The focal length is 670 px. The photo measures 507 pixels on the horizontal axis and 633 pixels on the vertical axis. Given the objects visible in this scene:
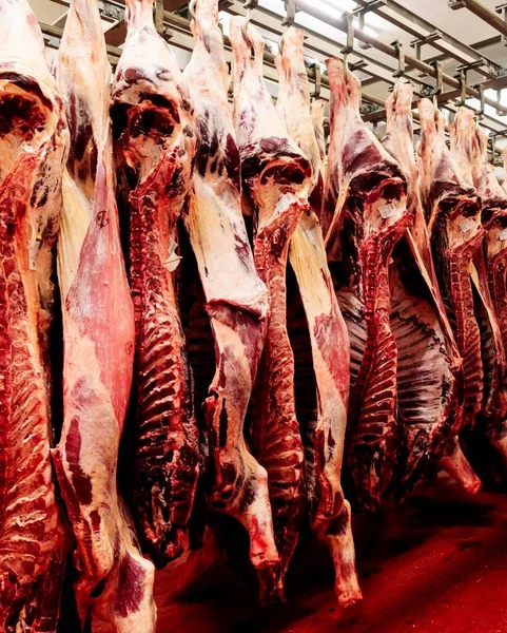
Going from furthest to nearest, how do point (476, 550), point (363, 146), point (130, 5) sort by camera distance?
point (476, 550) → point (363, 146) → point (130, 5)

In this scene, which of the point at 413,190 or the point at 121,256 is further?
the point at 413,190

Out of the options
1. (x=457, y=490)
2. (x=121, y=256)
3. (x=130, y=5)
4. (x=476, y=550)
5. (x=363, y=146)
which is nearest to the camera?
(x=121, y=256)

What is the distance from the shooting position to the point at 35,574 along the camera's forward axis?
1402 mm

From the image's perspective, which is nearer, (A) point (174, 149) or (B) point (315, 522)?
(A) point (174, 149)

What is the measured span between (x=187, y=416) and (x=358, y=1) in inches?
86.1

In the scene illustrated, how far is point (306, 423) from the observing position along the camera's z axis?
2.22 m

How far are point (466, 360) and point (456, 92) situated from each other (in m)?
1.69

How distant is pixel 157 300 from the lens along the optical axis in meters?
1.69

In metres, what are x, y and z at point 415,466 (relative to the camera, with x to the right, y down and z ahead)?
(0.60, 0.56, 2.48)

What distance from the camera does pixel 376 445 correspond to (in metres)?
2.28

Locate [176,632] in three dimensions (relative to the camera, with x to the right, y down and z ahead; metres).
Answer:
(-0.25, 1.03, 2.19)

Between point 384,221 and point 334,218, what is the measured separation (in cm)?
20

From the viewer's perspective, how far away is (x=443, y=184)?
2.83 m

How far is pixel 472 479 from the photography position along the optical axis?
2.71 m

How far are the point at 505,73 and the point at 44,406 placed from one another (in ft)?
12.7

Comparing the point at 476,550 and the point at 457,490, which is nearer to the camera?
the point at 476,550

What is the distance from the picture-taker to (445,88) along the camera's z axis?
6.52m

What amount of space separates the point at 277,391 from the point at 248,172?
26.5 inches

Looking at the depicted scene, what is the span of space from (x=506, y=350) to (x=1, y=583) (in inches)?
103

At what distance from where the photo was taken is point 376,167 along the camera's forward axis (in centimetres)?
234

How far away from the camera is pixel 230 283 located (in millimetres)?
1819

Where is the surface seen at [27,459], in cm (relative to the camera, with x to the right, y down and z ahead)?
(-47, 30, 141)
